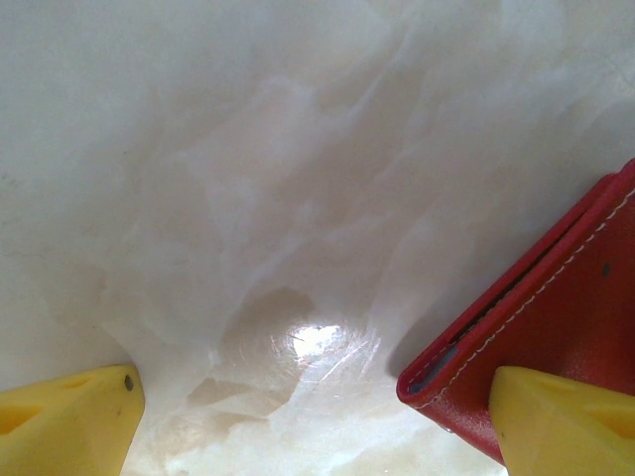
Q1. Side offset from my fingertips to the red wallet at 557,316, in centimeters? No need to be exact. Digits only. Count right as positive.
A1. 6

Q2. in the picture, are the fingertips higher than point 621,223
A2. no

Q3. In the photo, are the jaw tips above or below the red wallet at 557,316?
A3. below

